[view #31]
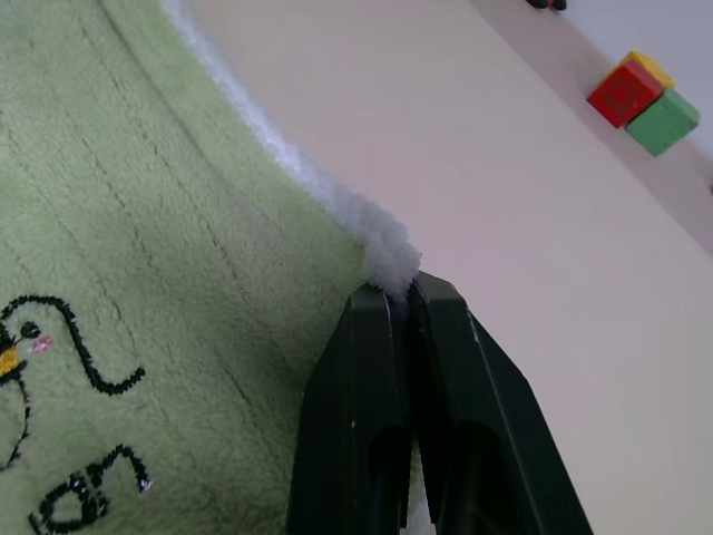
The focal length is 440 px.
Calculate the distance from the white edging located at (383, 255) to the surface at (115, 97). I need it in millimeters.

78 mm

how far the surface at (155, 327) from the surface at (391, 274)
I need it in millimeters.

47 mm

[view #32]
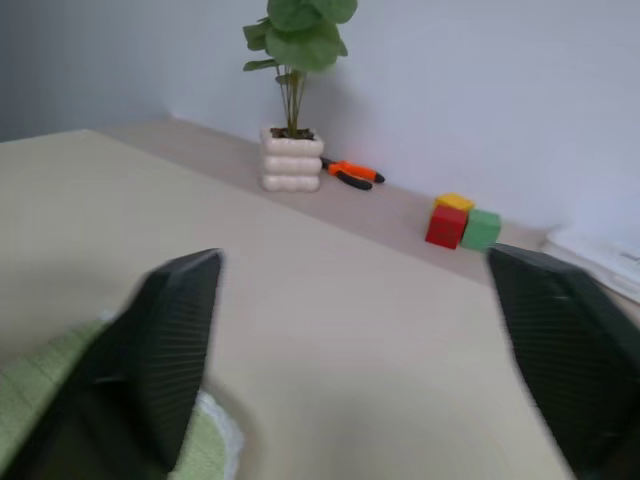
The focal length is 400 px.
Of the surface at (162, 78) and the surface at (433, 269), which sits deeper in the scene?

The surface at (162, 78)

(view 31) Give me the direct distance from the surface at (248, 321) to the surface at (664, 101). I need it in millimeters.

428 mm

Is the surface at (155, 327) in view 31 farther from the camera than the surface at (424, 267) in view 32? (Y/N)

N

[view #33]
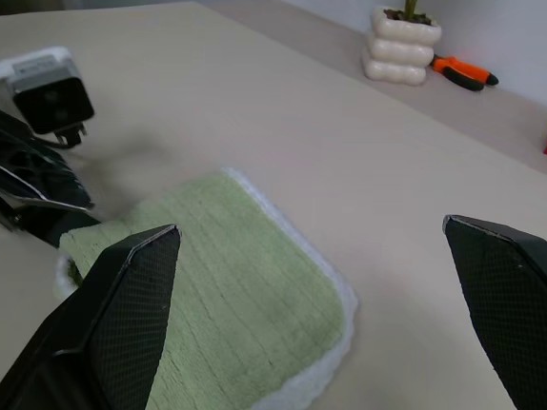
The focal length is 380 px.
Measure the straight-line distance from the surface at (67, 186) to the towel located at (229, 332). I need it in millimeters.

109 mm

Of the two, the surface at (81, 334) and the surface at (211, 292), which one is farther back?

The surface at (211, 292)

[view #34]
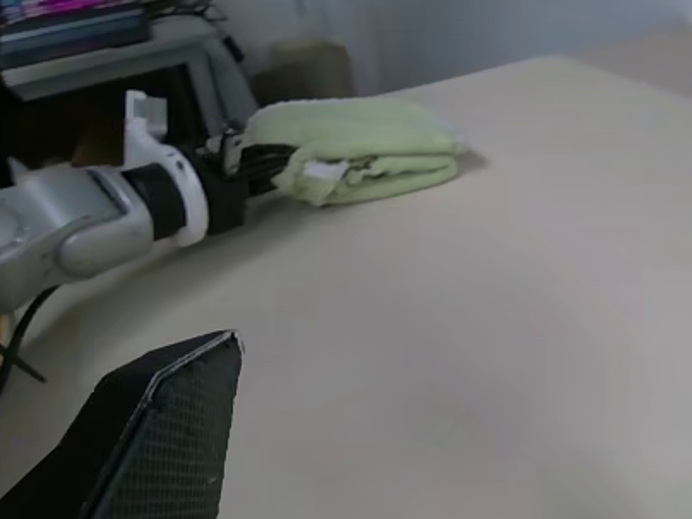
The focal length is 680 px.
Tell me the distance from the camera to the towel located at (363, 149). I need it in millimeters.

501 mm

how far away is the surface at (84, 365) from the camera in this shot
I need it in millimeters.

393 mm

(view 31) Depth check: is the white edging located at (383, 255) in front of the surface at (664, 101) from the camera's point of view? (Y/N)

Y

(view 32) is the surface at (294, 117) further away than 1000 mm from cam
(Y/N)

N

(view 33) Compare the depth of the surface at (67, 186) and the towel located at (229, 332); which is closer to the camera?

The surface at (67, 186)

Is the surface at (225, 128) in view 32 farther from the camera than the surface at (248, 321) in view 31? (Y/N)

Y

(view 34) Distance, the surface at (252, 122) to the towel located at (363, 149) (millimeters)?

89 mm

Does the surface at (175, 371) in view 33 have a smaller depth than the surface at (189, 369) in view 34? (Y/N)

N

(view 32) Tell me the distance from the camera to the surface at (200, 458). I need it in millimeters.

216 mm

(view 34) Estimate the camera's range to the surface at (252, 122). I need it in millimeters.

525 mm

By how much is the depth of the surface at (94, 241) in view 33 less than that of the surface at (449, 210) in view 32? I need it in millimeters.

264 mm

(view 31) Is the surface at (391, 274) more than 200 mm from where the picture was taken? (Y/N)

N

